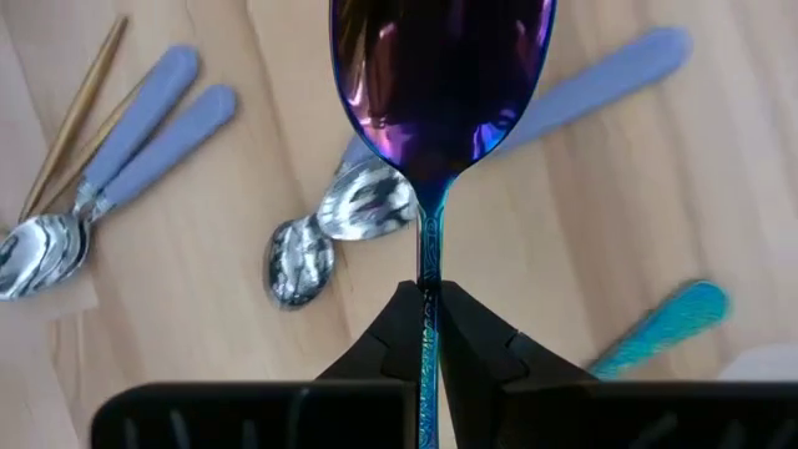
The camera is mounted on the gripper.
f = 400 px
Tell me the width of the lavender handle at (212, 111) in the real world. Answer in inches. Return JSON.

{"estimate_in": 0.6}

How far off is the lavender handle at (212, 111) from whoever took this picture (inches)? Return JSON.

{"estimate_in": 7.6}

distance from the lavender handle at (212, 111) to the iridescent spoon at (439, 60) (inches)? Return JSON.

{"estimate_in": 5.7}

